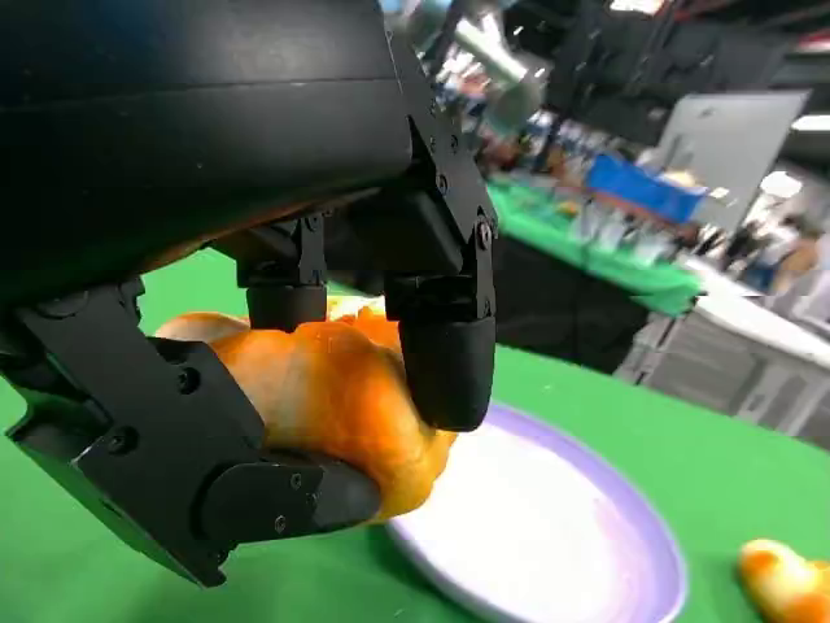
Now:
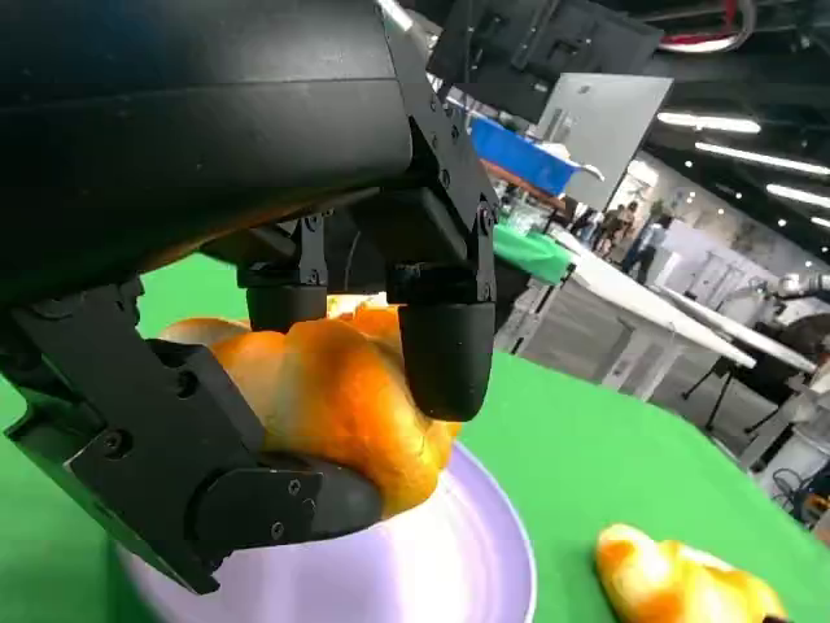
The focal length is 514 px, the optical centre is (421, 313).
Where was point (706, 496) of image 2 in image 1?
out of view
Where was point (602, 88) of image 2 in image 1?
[725, 110]
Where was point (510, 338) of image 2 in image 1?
[632, 372]
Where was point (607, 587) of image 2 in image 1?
[752, 593]
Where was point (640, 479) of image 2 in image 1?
[783, 506]
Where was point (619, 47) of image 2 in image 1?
[742, 63]
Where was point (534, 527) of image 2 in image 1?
[677, 536]
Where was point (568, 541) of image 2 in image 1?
[710, 551]
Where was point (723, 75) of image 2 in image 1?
out of view
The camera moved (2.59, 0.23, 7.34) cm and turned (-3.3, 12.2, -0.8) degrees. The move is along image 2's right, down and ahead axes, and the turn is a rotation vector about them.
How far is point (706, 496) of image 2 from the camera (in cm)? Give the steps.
Same point in image 1: out of view, so can't triangulate
Depth ≈ 48.2 cm
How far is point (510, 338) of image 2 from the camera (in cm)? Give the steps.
Same point in image 1: (632, 372)
Lens distortion: small
Without the rotation = (632, 372) rotated by (3.3, -12.2, 0.8) degrees = (511, 341)
Disparity in y = 341 − 338 = 3 px, too small to triangulate
Depth ≈ 111.2 cm
